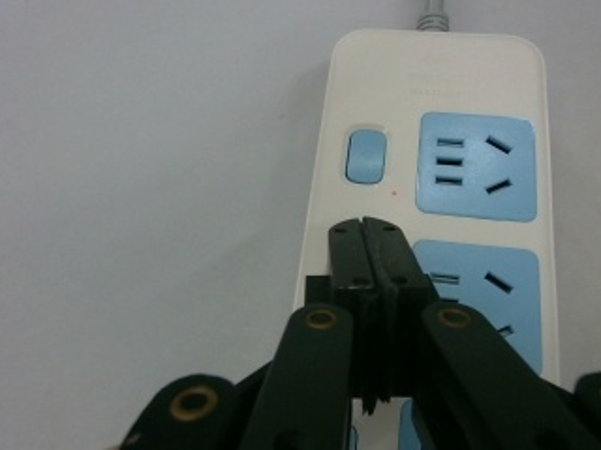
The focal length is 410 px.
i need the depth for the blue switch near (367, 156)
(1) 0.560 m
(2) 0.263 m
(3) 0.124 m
(3) 0.124 m
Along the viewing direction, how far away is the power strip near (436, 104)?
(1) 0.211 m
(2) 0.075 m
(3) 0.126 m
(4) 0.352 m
(3) 0.126 m
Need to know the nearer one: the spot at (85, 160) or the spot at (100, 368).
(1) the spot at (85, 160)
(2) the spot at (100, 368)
(2) the spot at (100, 368)
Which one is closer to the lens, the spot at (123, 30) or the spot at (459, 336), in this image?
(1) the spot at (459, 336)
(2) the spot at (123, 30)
(1) the spot at (459, 336)
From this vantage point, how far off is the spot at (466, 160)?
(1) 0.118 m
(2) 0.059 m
(1) 0.118 m
